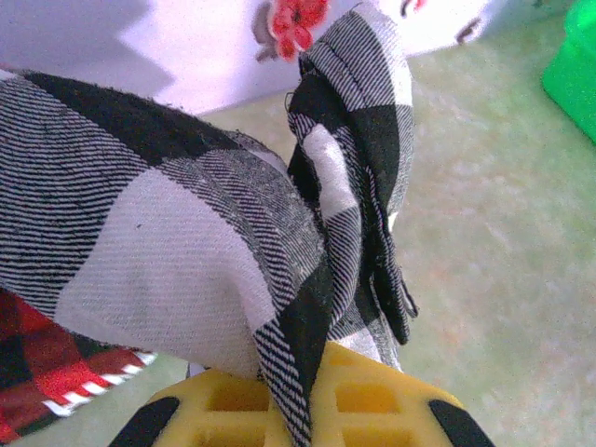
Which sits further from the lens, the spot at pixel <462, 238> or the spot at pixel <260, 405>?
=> spot at pixel <462, 238>
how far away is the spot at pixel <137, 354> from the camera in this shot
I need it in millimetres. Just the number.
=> 291
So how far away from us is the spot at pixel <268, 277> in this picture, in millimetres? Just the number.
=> 60
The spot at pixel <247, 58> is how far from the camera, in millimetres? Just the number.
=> 400
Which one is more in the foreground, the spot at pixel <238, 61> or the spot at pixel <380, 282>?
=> spot at pixel <380, 282>
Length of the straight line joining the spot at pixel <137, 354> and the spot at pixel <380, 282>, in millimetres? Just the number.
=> 256
